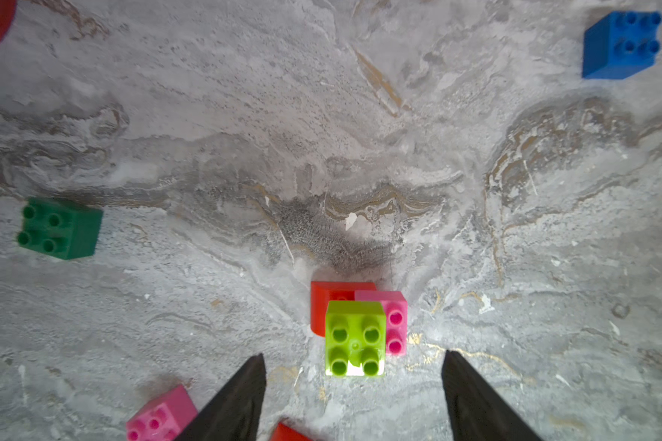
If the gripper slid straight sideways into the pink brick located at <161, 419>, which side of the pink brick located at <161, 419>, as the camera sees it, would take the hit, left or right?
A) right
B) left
A) right

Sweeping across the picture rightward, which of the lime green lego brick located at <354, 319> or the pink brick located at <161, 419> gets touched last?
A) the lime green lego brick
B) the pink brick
A) the lime green lego brick

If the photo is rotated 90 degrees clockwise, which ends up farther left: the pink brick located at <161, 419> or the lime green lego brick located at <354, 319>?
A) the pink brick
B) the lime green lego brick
A) the pink brick

